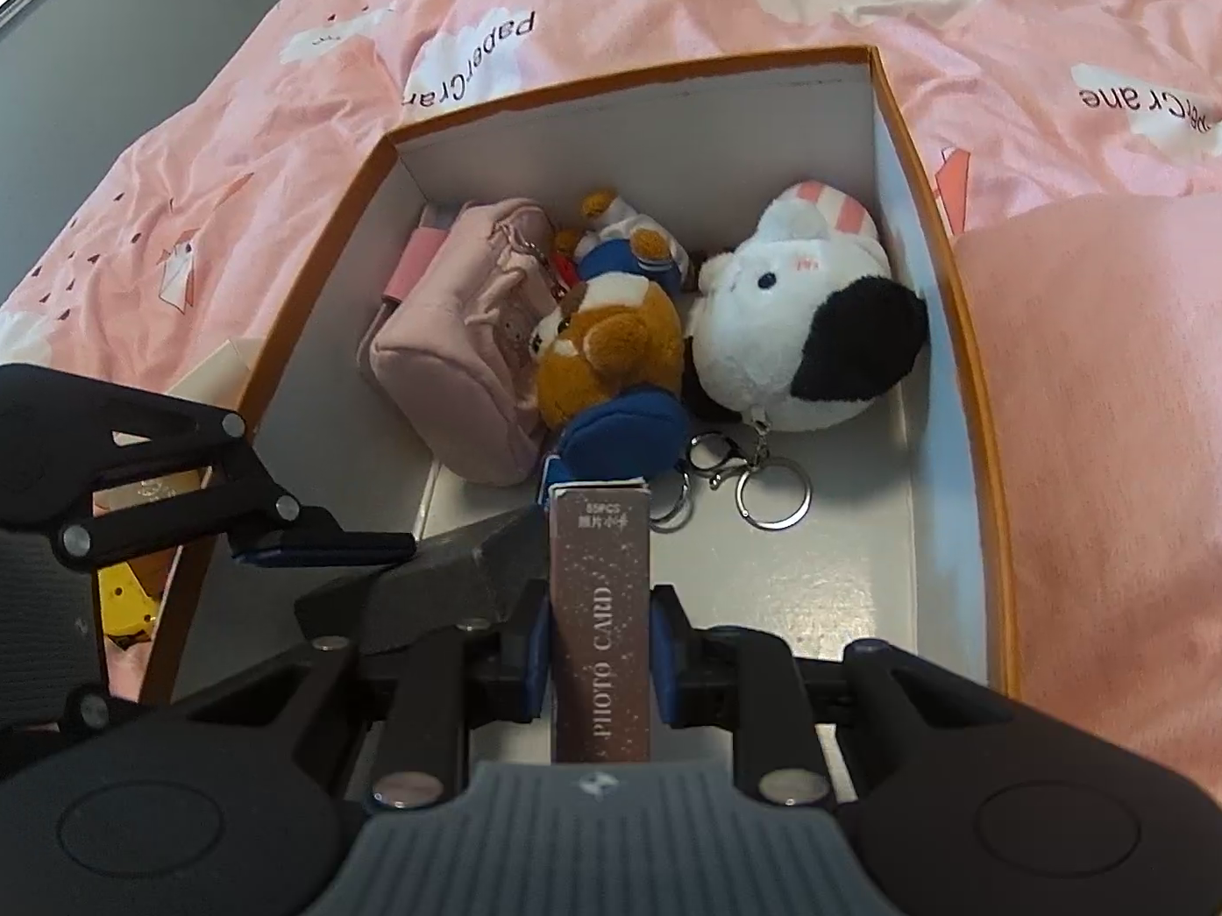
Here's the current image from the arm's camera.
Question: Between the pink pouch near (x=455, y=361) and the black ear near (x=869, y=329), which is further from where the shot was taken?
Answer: That's the pink pouch.

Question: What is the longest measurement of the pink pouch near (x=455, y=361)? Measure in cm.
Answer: About 10.8 centimeters.

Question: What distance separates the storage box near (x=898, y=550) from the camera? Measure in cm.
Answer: The depth is 22.1 centimeters.

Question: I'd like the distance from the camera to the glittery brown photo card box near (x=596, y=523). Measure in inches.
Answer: 5.5 inches or so.

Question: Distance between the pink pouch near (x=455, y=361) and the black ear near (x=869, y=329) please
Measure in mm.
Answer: Roughly 134 millimeters.

